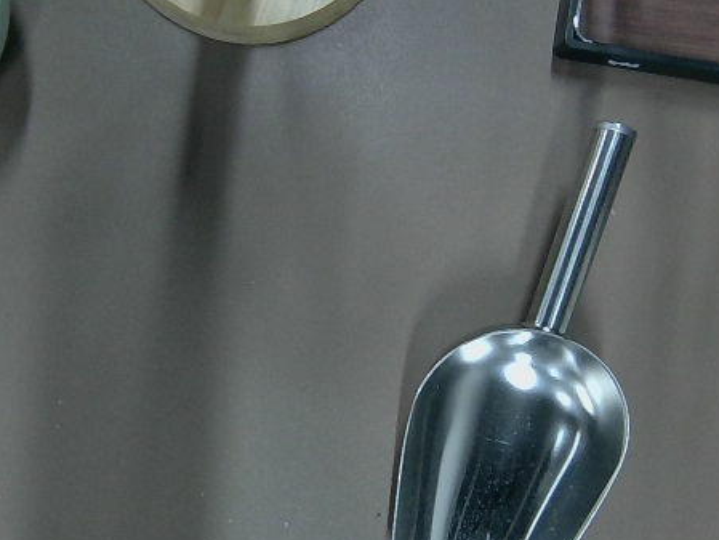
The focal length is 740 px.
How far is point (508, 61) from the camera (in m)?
0.37
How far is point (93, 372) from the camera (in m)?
0.36
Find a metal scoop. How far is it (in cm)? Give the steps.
Pixel: (514, 444)
Edge pixels: (474, 339), (627, 415)
Span in the image = √((627 - 474)² + (415 - 339)²) = 171 px
Actual span ≈ 7.5 cm
Depth = focal length × actual span / span in the image = 740 × 7.5 / 171 = 32.5 cm
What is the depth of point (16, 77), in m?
0.36
